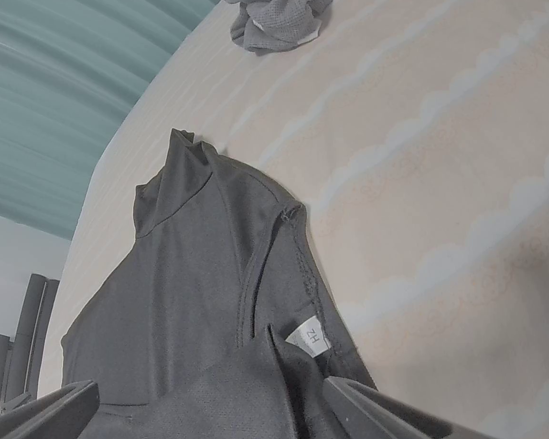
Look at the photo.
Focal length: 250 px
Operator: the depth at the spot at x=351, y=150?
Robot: 168 millimeters
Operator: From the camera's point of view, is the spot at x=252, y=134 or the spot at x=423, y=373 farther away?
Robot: The spot at x=252, y=134
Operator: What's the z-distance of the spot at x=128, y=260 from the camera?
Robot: 310 millimeters
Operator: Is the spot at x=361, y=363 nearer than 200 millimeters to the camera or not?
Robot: Yep
